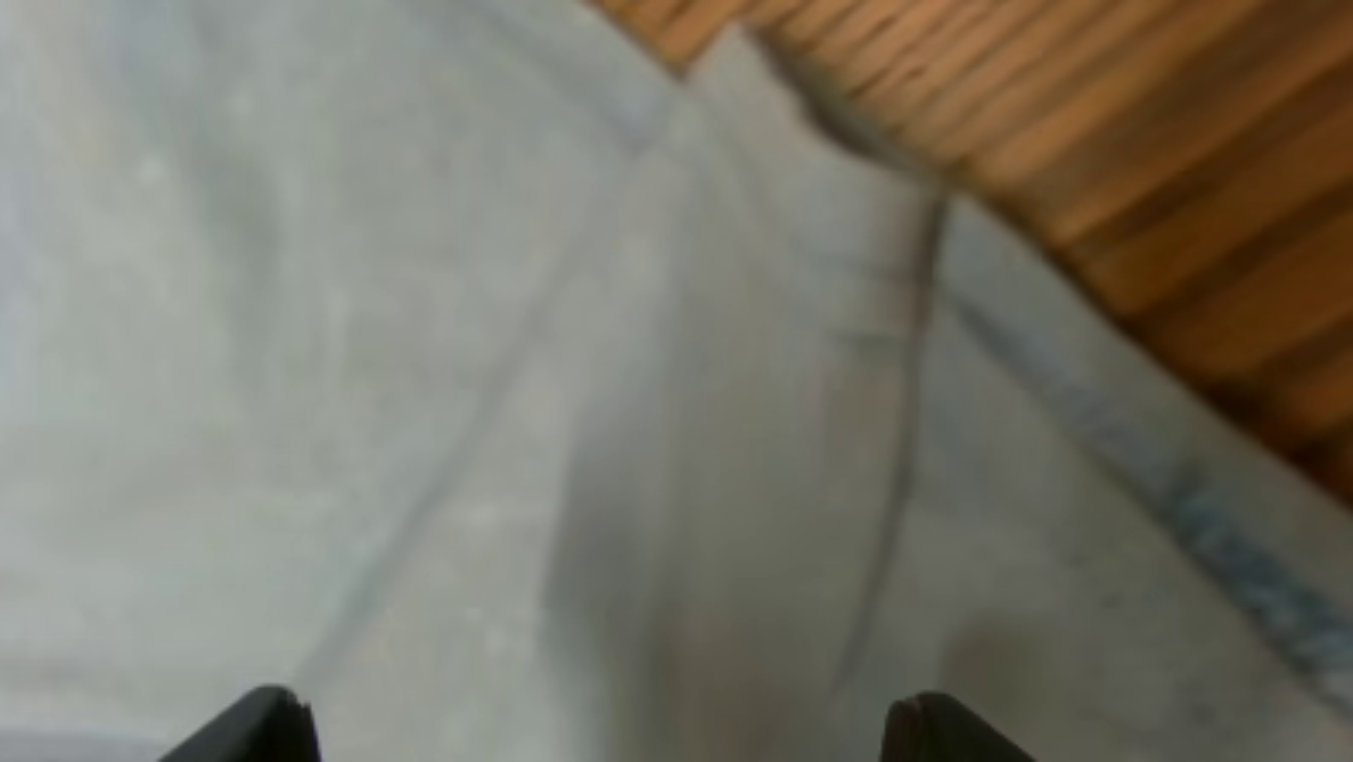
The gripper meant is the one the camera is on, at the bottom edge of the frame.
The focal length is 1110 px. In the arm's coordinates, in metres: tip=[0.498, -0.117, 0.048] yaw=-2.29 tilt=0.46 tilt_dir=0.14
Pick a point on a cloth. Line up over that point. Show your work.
Cloth: at (182, 326)
Spot straight below the gripper: (738, 562)
Offset right in the picture ~ -0.090 m
Offset up in the picture ~ 0.026 m
Picture right, in the arm's axes = (cos(yaw), sin(yaw)) = (cos(-2.29), sin(-2.29)) = (-0.659, -0.752)
Picture up, in the arm's axes = (-sin(yaw), cos(yaw)) = (0.752, -0.659)
Move = offset right * picture right + offset up * picture up = -0.090 * (-0.659, -0.752) + 0.026 * (0.752, -0.659) = (0.079, 0.051) m
New position = tip + move = (0.498, -0.117) + (0.079, 0.051) = (0.577, -0.066) m
Distance to move = sqrt(0.079**2 + 0.051**2) = 0.094 m
Lined up already (within 0.02 m)? 0.094 >= 0.02, so no
